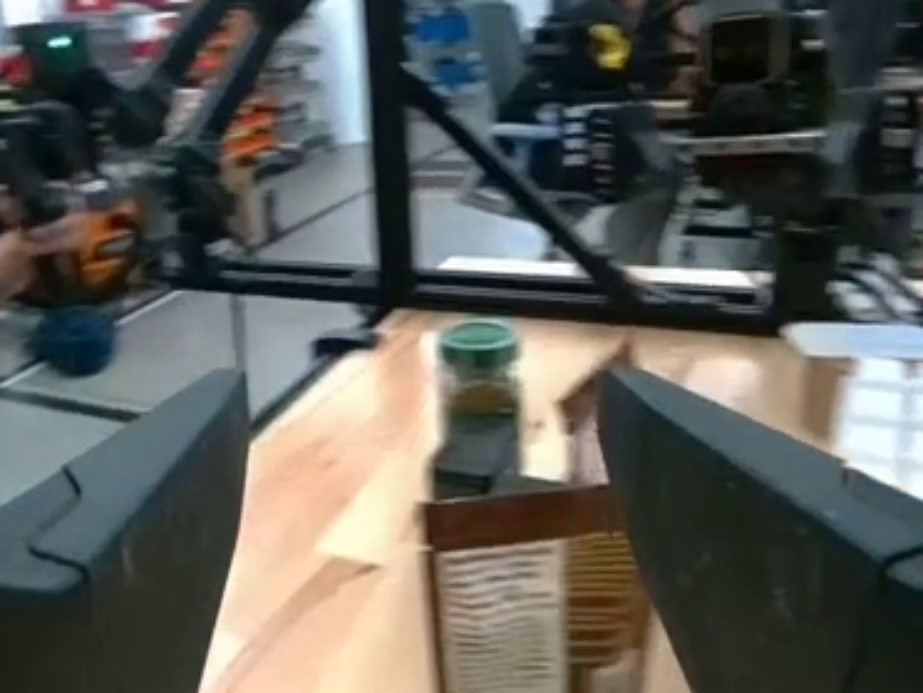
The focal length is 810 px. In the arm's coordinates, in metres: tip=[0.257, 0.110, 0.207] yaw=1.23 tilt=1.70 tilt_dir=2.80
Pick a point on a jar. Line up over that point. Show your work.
Jar: pixel (480, 344)
Spot straight below the gripper: below the image
Offset right in the image ≈ 0.050 m
Offset up in the image ≈ 0.305 m
Image right, in the arm's axes = (cos(yaw), sin(yaw)) = (cos(1.23), sin(1.23)) = (0.334, 0.942)
Image up, in the arm's axes = (-sin(yaw), cos(yaw)) = (-0.942, 0.334)
Move = offset right * image right + offset up * image up = 0.050 * (0.334, 0.942) + 0.305 * (-0.942, 0.334) = (-0.271, 0.149) m
Target = tip + move = (0.257, 0.110) + (-0.271, 0.149) = (-0.014, 0.259) m
Length of the move = sqrt((-0.271)^2 + 0.149^2) = 0.309 m
Lined up before moving (within 0.02 m)? 0.309 >= 0.02, so no
